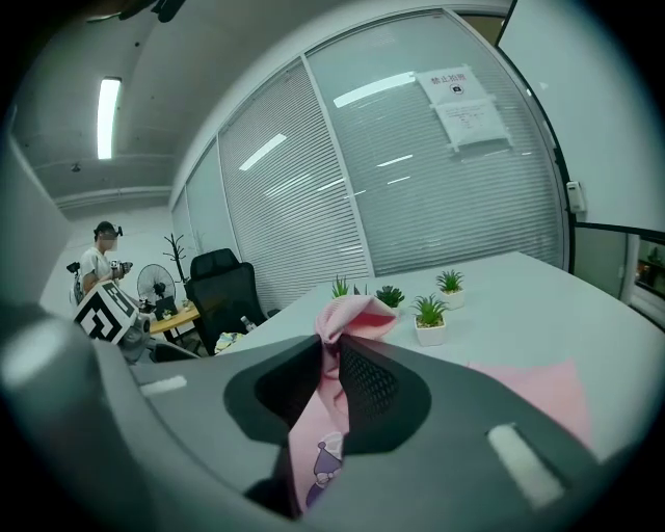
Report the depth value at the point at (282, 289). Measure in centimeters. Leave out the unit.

114.2

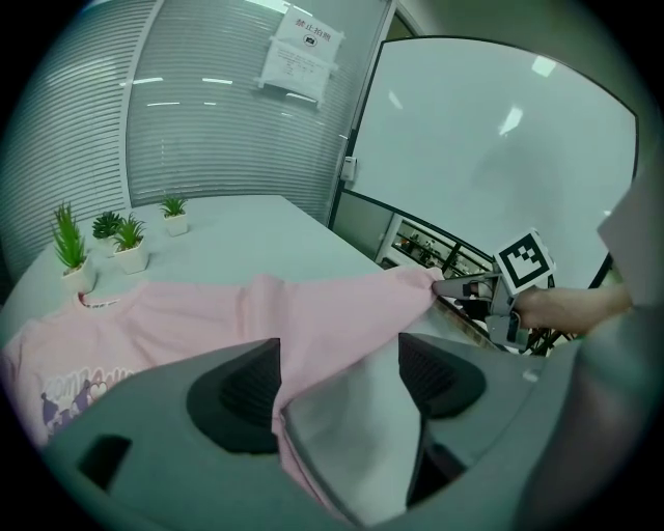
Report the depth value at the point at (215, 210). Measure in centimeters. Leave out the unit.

40.9

